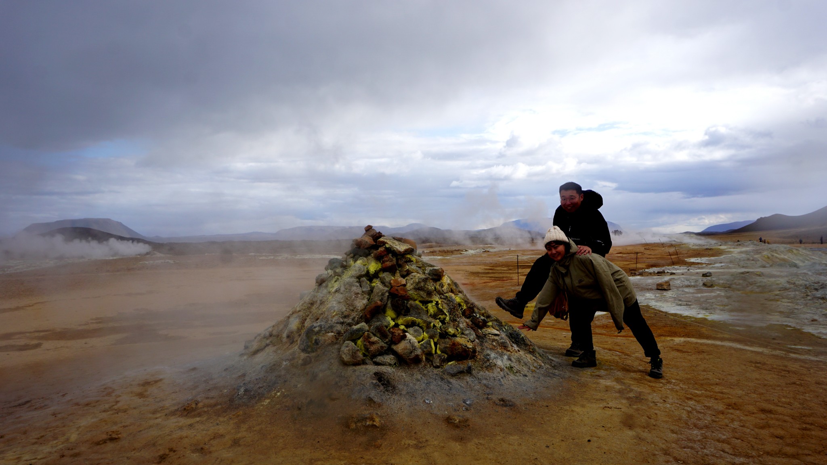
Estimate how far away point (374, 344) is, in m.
4.074
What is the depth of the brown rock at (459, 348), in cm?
419.9
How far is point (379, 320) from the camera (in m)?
4.328
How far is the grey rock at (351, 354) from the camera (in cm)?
394.9
